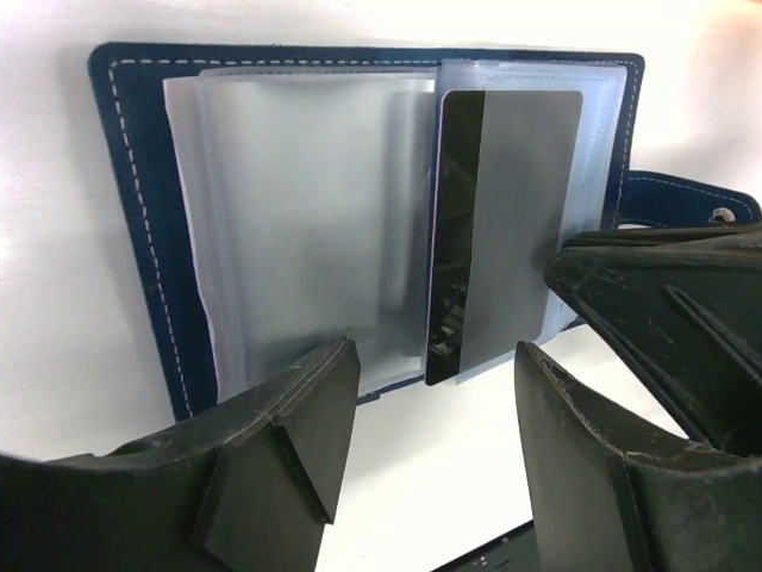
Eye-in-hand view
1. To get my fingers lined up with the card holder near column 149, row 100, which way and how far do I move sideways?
2.2 inches to the left
